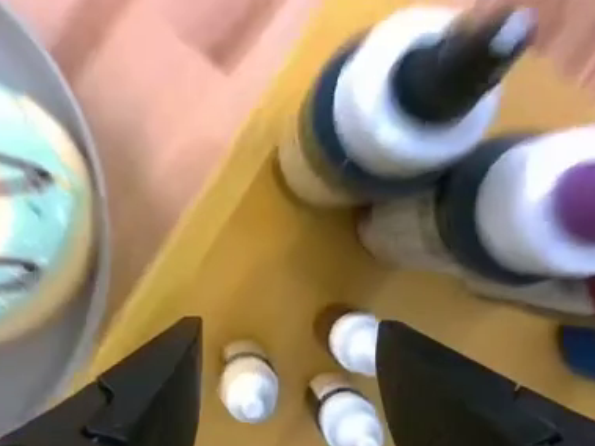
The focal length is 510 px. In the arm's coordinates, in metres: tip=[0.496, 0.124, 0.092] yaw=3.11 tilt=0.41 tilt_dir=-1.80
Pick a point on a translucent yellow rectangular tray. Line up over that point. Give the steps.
Translucent yellow rectangular tray: at (261, 259)
Where the gripper would land: (264, 322)
Error right in the picture ~ -0.001 m
Error up in the picture ~ 0.022 m
Picture right, in the arm's axes = (cos(yaw), sin(yaw)) = (cos(3.11), sin(3.11)) = (-1.000, 0.032)
Picture up, in the arm's axes = (-sin(yaw), cos(yaw)) = (-0.032, -1.000)
Move = error right * picture right + error up * picture up = -0.001 * (-1.000, 0.032) + 0.022 * (-0.032, -1.000) = (0.000, -0.022) m
Goal = tip + move = (0.496, 0.124) + (0.000, -0.022) = (0.496, 0.102) m
Length of the move = sqrt(0.000**2 + (-0.022)**2) = 0.022 m
Lined up before the move (within 0.02 m)? 0.022 >= 0.02, so no
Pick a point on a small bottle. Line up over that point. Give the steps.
Small bottle: at (247, 387)
Where the gripper would land: (264, 322)
Error right in the picture ~ -0.009 m
Error up in the picture ~ -0.015 m
Picture right, in the arm's axes = (cos(yaw), sin(yaw)) = (cos(3.11), sin(3.11)) = (-1.000, 0.032)
Picture up, in the arm's axes = (-sin(yaw), cos(yaw)) = (-0.032, -1.000)
Move = error right * picture right + error up * picture up = -0.009 * (-1.000, 0.032) + (-0.015) * (-0.032, -1.000) = (0.009, 0.015) m
Goal = tip + move = (0.496, 0.124) + (0.009, 0.015) = (0.505, 0.139) m
Length of the move = sqrt(0.009**2 + 0.015**2) = 0.017 m
Lined up before the move (within 0.02 m)? 0.017 < 0.02, so yes
